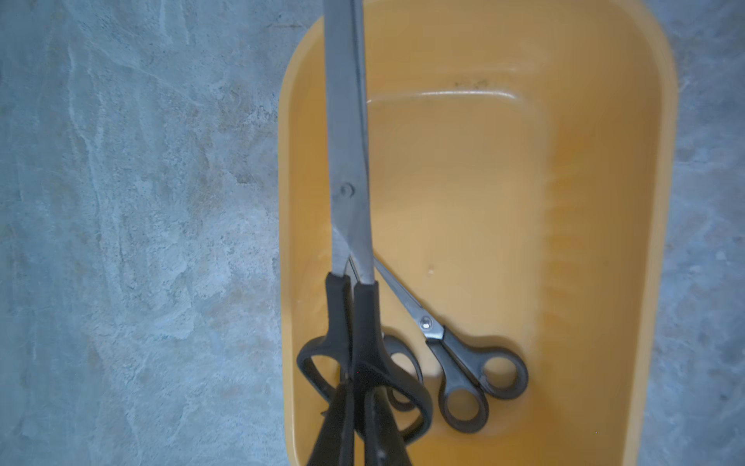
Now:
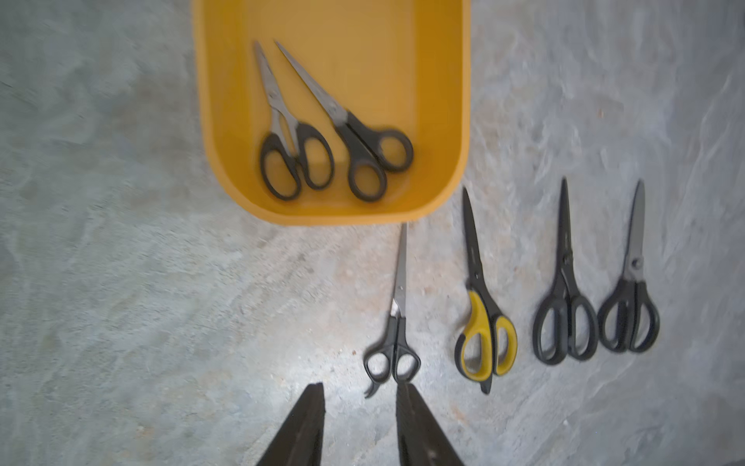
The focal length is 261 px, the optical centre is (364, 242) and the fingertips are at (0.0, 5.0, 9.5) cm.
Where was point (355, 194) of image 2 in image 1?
[446, 420]
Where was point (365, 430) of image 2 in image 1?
out of view
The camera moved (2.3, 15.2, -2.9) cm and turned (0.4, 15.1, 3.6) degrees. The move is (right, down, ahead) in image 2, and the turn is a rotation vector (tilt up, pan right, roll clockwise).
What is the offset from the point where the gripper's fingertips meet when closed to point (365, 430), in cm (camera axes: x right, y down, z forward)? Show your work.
In image 1: out of view, so can't triangulate
Depth by eye ≈ 24.2 cm
Right of the camera ≈ 0.1 cm
Down from the camera ≈ 16.3 cm
From the fingertips = (right, down, depth) − fingertips = (0.1, 16.3, 24.2) − (0.0, 5.0, 9.5) = (0.1, 11.3, 14.7) cm
Between the fingers? no
